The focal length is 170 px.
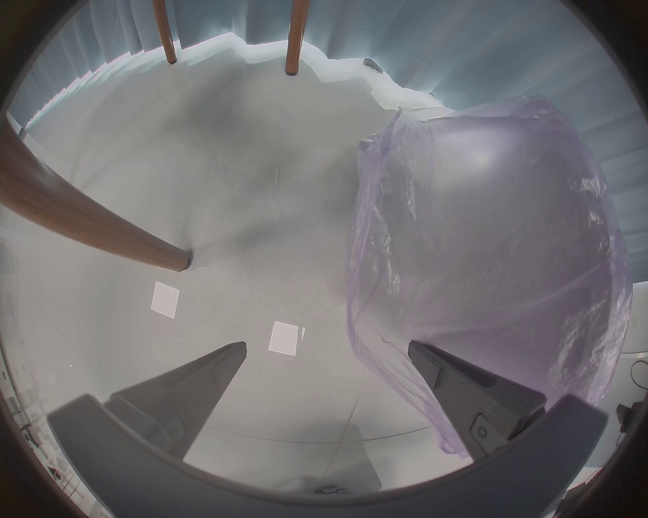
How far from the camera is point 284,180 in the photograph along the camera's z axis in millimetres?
234

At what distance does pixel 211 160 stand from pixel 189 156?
0.042 metres

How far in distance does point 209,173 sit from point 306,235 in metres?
0.171

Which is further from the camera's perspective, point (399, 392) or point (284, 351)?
point (399, 392)

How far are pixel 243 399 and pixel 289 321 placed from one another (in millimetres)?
134

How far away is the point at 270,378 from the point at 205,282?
0.153 meters

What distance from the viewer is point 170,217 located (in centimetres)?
18.8

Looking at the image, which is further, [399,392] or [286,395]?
[399,392]

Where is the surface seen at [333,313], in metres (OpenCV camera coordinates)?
(0.012, 0.073, 0.232)

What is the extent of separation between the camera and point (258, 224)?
0.720 ft

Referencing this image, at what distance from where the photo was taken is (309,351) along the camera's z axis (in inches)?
8.60

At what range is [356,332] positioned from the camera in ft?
0.781

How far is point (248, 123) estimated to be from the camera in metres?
0.228

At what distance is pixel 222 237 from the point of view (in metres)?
0.206

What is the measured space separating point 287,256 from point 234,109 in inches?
11.14

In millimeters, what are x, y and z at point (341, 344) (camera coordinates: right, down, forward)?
(24, 119, 230)

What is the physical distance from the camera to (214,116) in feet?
0.704

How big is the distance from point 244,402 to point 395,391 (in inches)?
9.57

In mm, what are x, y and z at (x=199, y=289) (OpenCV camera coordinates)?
(-159, 38, 192)

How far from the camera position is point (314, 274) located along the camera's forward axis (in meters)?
0.231
